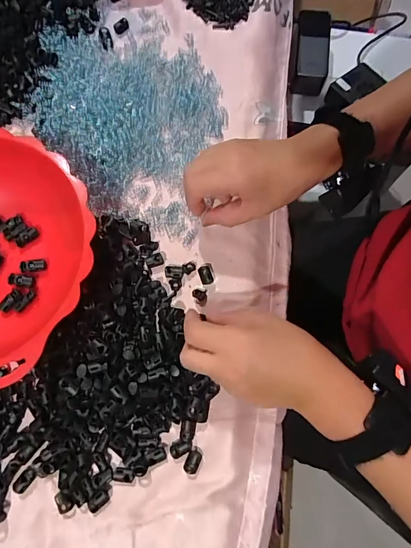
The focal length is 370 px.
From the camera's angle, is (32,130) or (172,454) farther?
(32,130)

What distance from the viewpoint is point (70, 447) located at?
1.187 feet

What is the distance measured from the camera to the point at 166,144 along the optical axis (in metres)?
0.45

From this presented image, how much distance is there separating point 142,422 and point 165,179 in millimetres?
269

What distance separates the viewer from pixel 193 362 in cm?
32.5

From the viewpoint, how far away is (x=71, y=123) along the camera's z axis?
0.45m

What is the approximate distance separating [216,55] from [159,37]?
84 millimetres

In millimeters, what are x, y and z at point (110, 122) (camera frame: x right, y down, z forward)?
(-114, -182, 444)

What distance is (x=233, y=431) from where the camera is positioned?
361mm

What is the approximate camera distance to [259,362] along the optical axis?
300 millimetres

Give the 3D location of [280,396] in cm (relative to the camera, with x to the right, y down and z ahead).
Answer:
(6.3, 10.3, 31.1)

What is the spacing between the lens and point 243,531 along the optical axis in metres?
0.36

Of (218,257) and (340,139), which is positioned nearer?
(340,139)

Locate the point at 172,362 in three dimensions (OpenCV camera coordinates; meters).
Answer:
(-0.033, 0.088, 0.368)

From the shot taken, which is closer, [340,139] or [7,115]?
[340,139]

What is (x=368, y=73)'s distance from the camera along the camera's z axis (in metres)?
0.60

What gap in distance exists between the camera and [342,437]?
296 millimetres

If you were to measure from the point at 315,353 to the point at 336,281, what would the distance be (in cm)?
19.8

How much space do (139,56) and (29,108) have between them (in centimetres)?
15.6

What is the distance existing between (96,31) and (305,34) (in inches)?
13.89

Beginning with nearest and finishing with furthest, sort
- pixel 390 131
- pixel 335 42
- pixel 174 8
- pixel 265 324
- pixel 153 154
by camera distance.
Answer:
pixel 265 324 → pixel 390 131 → pixel 153 154 → pixel 174 8 → pixel 335 42

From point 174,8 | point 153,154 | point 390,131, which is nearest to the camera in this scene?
point 390,131
